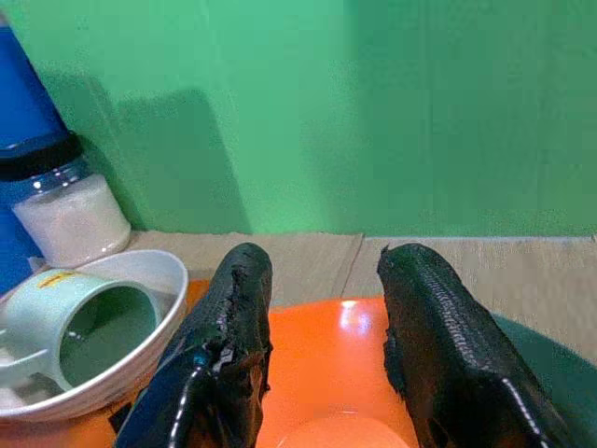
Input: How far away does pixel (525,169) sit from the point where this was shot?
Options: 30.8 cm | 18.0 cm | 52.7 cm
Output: 30.8 cm
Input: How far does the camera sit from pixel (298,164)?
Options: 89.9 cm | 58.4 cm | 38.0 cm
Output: 38.0 cm
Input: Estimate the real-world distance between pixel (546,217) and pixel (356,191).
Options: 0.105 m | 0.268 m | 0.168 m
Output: 0.168 m
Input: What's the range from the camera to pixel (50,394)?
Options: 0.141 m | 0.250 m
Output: 0.250 m
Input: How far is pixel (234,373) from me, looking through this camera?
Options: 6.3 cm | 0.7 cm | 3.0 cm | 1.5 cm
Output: 6.3 cm
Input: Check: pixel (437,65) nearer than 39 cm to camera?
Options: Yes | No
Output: Yes
